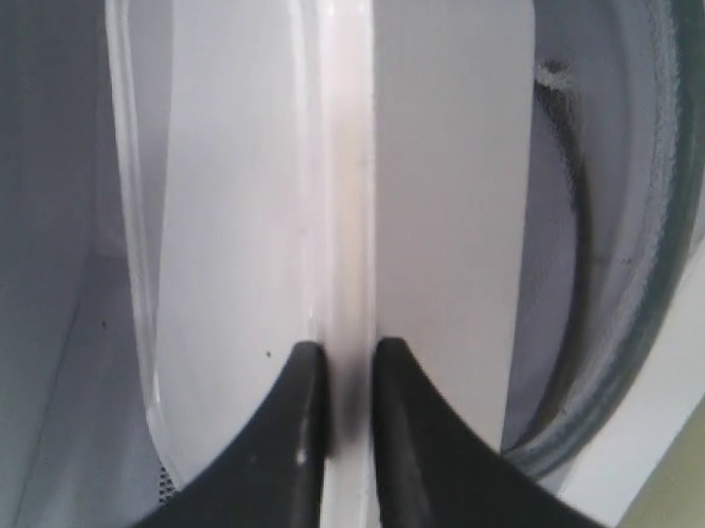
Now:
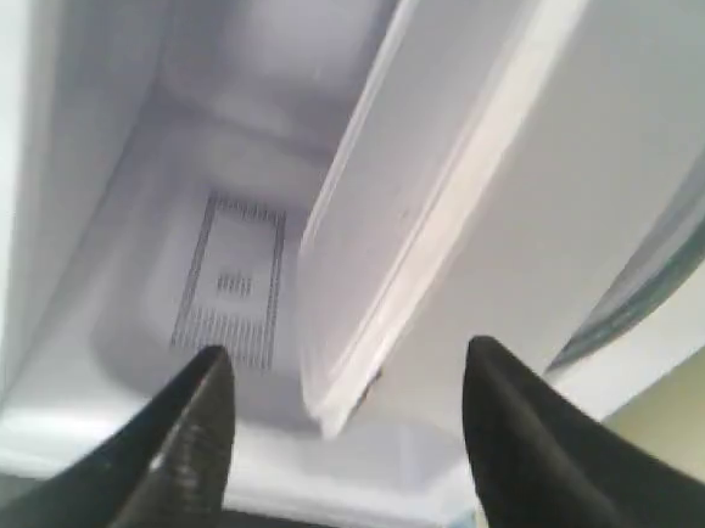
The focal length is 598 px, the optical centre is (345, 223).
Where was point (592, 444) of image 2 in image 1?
on the gripper
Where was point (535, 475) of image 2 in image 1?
on the gripper
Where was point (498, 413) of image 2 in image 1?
on the gripper
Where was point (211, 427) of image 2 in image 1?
on the gripper
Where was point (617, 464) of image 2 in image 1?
on the gripper
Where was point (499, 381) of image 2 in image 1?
on the gripper
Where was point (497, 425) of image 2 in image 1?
on the gripper
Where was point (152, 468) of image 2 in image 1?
on the gripper
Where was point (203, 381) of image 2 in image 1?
on the gripper
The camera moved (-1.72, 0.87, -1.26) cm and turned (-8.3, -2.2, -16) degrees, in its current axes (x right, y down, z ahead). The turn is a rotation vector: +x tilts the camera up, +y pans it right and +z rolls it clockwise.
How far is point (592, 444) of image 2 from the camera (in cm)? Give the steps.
Match in image 1: it moves with the camera, so can't triangulate
Depth by eye ≈ 8.1 cm
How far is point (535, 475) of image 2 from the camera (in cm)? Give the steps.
Match in image 1: it moves with the camera, so can't triangulate
Depth by eye ≈ 7.9 cm
